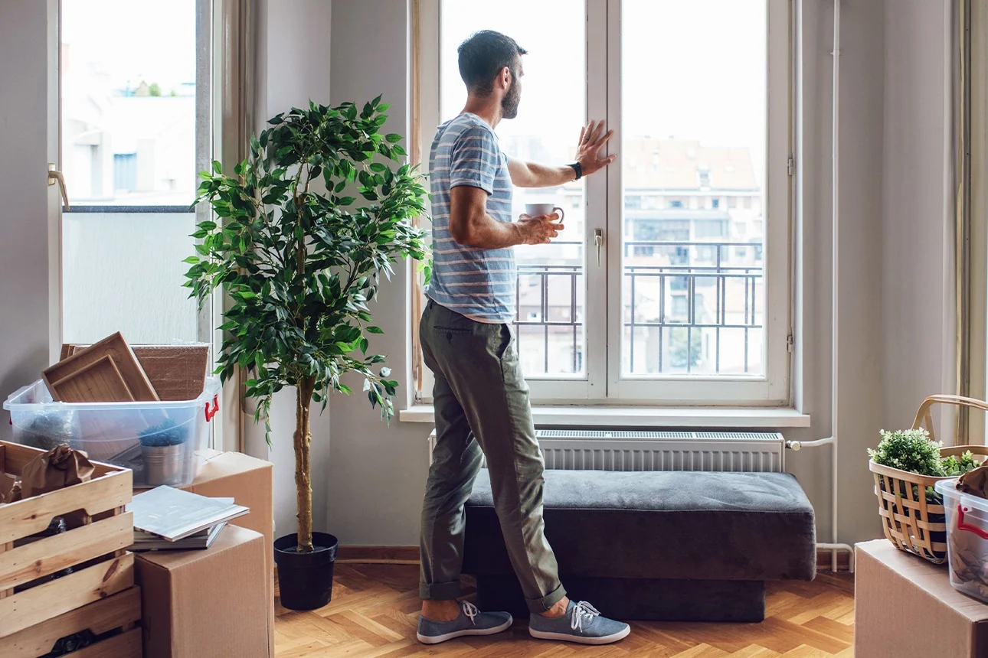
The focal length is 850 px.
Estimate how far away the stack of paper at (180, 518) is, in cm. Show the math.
Edge pixels: (133, 515), (249, 512)
Physical size ≈ 21.0 cm
Size in the image = sqrt((249 - 133)^2 + (515 - 512)^2) = 116 px
Distance from the camera = focal length * physical size / size in the image = 850 * 21.0 / 116 = 153.9 cm
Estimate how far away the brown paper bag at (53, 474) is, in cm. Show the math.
Edge pixels: (20, 485), (93, 464)
Physical size ≈ 12.5 cm
Size in the image = sqrt((93 - 20)^2 + (485 - 464)^2) = 76 px
Distance from the camera = focal length * physical size / size in the image = 850 * 12.5 / 76 = 139.8 cm
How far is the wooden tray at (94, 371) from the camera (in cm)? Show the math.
Edge pixels: (42, 378), (148, 378)
Physical size ≈ 22.5 cm
Size in the image = 148 - 42 = 106 px
Distance from the camera = focal length * physical size / size in the image = 850 * 22.5 / 106 = 180.4 cm
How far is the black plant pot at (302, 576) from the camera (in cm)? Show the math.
Edge pixels: (313, 532), (313, 610)
Physical size ≈ 23.1 cm
Size in the image = 610 - 532 = 78 px
Distance from the camera = focal length * physical size / size in the image = 850 * 23.1 / 78 = 251.7 cm
